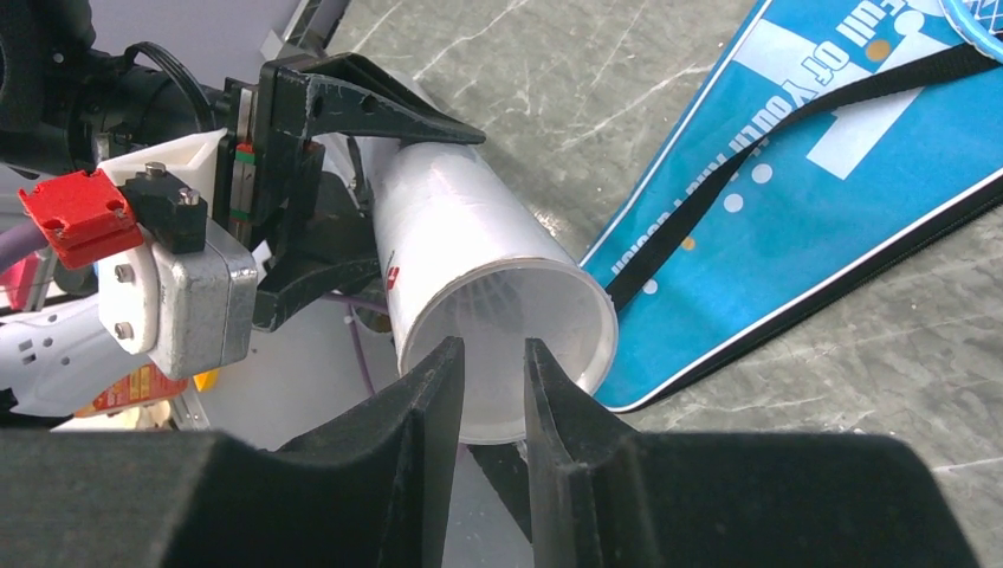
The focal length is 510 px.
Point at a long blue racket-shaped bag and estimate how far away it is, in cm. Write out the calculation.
Location: (827, 162)
Opposite edges: (718, 62), (852, 289)
Apparent span = sqrt((852 - 718)^2 + (289 - 62)^2) = 264 px
Actual span ≈ 16.3 cm
Distance = focal length * actual span / apparent span = 510 * 16.3 / 264 = 31.5 cm
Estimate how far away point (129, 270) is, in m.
0.14
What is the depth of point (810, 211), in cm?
30.6
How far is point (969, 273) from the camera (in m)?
0.28
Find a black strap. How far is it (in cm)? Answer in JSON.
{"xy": [959, 62], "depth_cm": 26.8}
